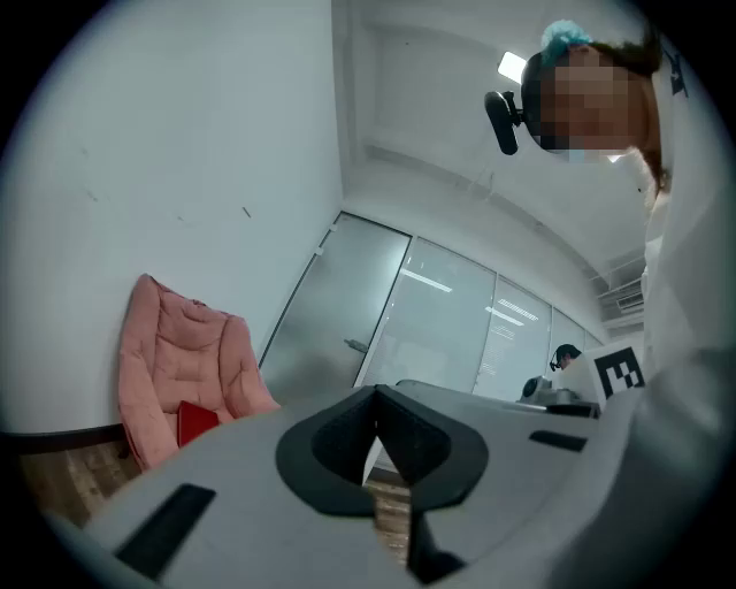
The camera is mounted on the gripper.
Which is closer to where the photo was taken from, the surface at (x=446, y=292) or the surface at (x=300, y=395)? Reply in plain English. Answer: The surface at (x=300, y=395) is closer.
What is the depth value of the surface at (x=357, y=315) in feet? Round it. Reply in plain English. Answer: Maybe 5 ft.
Which sits closer to the camera, the surface at (x=365, y=280) or the surface at (x=312, y=157), in this frame? Reply in plain English. Answer: The surface at (x=312, y=157) is nearer.
how far away is the surface at (x=416, y=303) from the camera in this shot
In feet, please. Round it. Reply in plain English. Answer: I'd estimate 5 ft.
In this picture, how far from the camera is the surface at (x=376, y=272) in feet? Round it. Reply in plain English. Answer: 6 ft.
